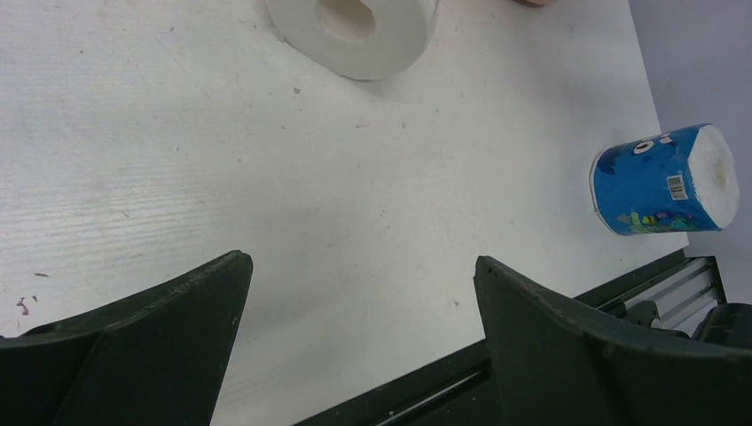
- Give the distance from the end effector fingertips to the placed blue roll near (664, 185).
a: 22.2 centimetres
b: 65.6 centimetres
c: 38.2 centimetres
- c
